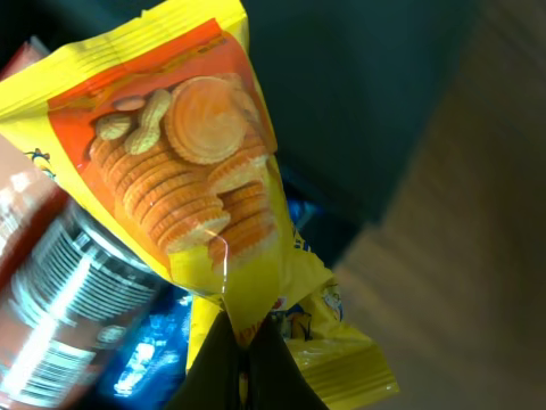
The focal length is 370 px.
what is distance of pixel <513, 68> to the camera 25.4 cm.
How far does pixel <311, 31> lie from the point of view of this shot? Roughly 18.9 cm from the viewpoint.
please estimate depth for pixel <374, 278> It's roughly 25.9 cm from the lens.
I'd like to know which is nearer the camera: pixel <16, 256> or pixel <520, 309>. Pixel <16, 256> sits closer.
Where along the depth axis is pixel <325, 237>, counting from the camera? About 18.2 cm from the camera.
Quick sanity check: pixel <265, 47> more than 7 cm out from the camera? (Y/N) Y.
